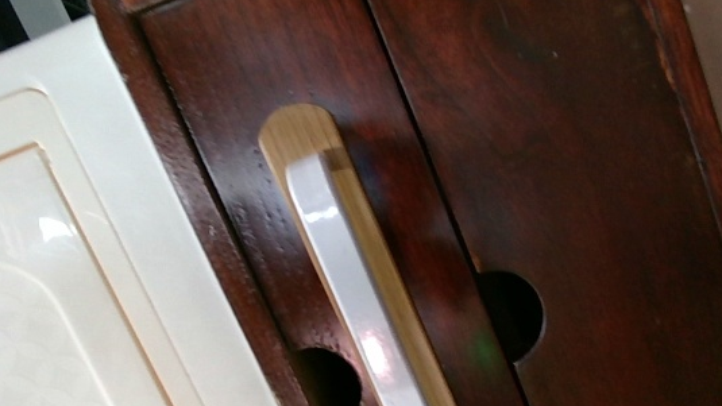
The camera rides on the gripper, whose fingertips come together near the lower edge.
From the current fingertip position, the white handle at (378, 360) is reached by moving 0.00 m to the right, 0.00 m up and 0.02 m forward.
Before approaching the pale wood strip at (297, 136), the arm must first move 0.03 m to the left and 0.08 m up.
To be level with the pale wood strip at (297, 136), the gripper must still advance 0.05 m.
